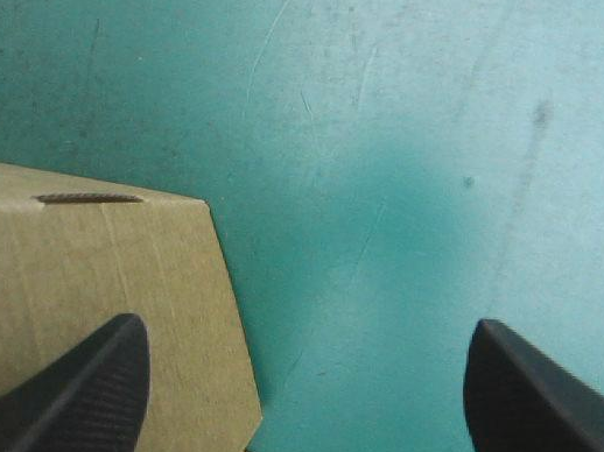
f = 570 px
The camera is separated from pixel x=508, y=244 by 236 millimetres.
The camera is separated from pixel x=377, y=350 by 252 millimetres.
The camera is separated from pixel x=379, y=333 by 251 millimetres.
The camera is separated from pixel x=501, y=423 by 104 millimetres.
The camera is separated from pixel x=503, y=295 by 240 millimetres.
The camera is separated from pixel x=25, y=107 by 260 millimetres.
